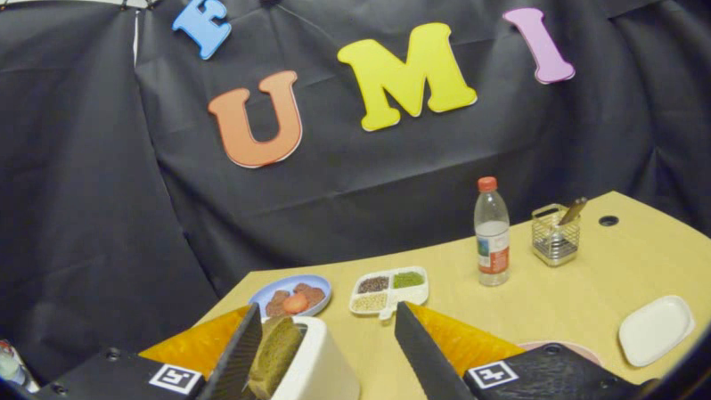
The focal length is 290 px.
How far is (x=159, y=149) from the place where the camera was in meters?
0.837

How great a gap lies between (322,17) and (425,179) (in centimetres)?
68.5

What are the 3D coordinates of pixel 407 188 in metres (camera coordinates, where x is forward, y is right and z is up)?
(0.844, 0.155, 0.038)

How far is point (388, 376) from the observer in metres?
0.340

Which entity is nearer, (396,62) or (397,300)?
(397,300)

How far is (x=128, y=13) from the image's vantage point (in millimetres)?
673

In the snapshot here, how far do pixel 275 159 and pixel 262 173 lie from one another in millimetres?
67

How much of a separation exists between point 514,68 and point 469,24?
217 millimetres

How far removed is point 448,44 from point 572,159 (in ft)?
1.993

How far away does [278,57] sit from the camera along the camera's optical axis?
797 millimetres

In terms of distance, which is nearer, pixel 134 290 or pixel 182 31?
pixel 134 290

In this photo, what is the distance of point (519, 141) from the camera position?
776mm

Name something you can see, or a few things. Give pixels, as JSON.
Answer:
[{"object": "water bottle", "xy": [492, 232]}]

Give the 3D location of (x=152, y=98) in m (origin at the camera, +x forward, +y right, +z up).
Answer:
(0.802, -0.749, 0.420)

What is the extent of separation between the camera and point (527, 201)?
0.827 metres

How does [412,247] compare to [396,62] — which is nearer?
[396,62]

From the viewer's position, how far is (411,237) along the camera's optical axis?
0.880 meters

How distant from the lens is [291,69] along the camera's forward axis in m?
0.803
